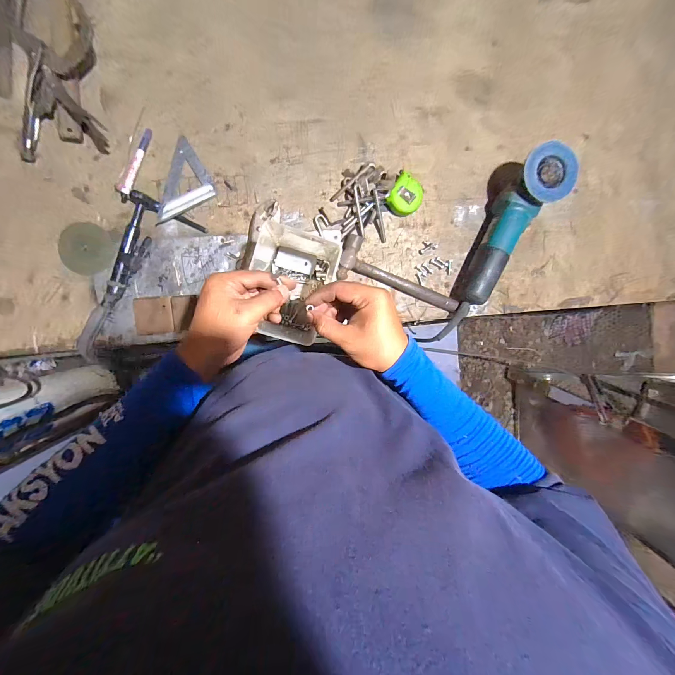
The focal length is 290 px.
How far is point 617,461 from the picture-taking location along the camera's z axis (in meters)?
1.430

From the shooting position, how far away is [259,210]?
1.804 feet

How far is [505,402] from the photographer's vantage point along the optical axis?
1.516 meters

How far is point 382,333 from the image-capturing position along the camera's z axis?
1.057 feet

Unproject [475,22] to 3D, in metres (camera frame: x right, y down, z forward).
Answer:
(0.248, -0.565, 0.518)

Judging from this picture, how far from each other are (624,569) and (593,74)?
795mm

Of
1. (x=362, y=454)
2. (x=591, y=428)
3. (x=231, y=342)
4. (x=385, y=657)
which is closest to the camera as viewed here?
(x=385, y=657)

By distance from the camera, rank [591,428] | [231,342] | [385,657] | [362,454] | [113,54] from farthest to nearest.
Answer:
[591,428], [113,54], [231,342], [362,454], [385,657]

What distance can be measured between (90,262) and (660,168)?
43.70 inches

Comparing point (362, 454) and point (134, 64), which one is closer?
point (362, 454)

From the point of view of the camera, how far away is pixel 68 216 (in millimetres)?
538

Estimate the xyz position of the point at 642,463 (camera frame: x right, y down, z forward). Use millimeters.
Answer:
(1394, 577, 1321)

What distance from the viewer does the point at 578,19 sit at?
0.519m

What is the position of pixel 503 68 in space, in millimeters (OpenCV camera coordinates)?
(308, -500, 537)

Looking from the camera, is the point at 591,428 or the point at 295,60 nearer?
the point at 295,60

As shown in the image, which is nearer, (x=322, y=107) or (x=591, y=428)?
(x=322, y=107)

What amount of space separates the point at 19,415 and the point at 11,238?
0.664 metres

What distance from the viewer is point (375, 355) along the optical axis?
0.329 meters

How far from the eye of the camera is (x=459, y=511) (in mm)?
184

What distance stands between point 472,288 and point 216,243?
49.9cm

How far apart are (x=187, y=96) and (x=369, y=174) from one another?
359mm

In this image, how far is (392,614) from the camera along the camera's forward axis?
0.131 metres

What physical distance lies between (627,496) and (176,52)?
7.938 feet
